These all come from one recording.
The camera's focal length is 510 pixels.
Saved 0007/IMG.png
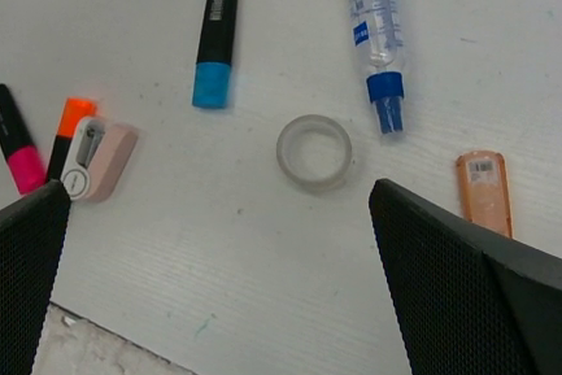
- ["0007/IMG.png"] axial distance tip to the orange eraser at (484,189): 0.08 m
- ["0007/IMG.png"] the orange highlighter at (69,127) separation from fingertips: 0.29 m
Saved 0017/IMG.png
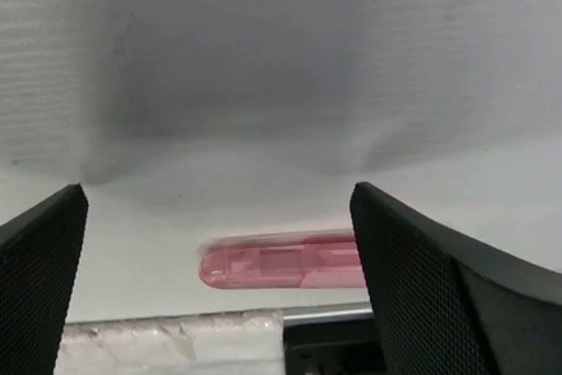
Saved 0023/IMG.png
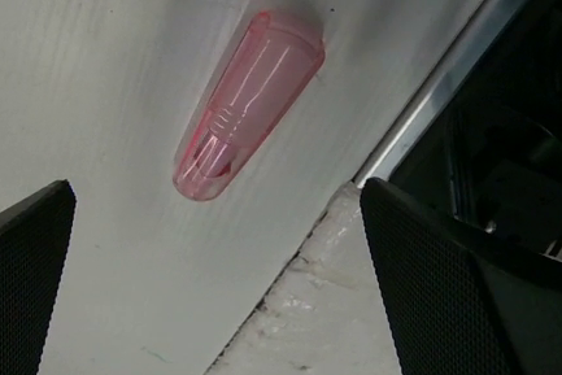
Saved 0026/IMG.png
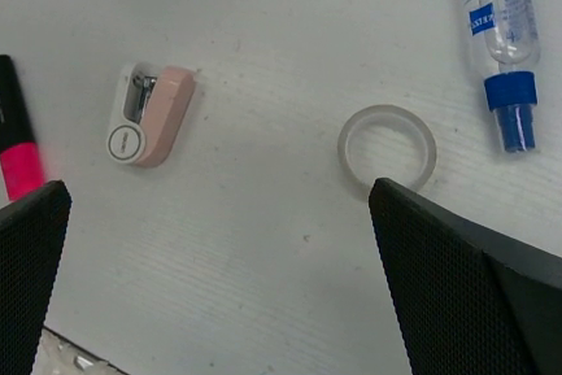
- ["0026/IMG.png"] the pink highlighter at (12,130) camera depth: 0.34 m
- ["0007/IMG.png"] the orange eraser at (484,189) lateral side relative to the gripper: Right
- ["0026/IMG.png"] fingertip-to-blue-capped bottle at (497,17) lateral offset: 0.14 m to the right
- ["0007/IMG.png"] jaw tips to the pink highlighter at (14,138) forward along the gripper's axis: 0.18 m
